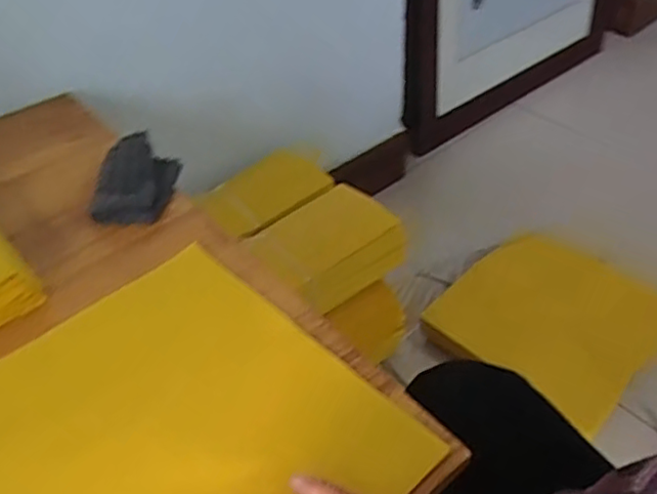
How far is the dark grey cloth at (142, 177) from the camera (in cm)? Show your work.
Opposite edges: (138, 131), (138, 224)
Physical size ≈ 9.2 cm
Size in the image = 224 - 131 = 93 px
Focal length ≈ 650 px
Distance from the camera = focal length * physical size / size in the image = 650 * 9.2 / 93 = 64.3 cm
